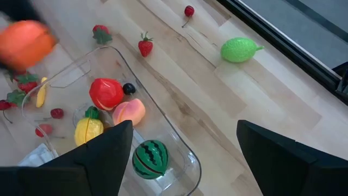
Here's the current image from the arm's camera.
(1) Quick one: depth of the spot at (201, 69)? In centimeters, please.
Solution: 37.6 cm
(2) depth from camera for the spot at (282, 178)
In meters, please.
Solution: 0.072 m
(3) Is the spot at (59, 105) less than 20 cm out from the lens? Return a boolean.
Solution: false
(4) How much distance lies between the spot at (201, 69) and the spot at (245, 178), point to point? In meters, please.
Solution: 0.223 m
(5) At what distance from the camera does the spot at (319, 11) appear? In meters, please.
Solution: 1.410 m
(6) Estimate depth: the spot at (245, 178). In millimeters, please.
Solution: 313 mm
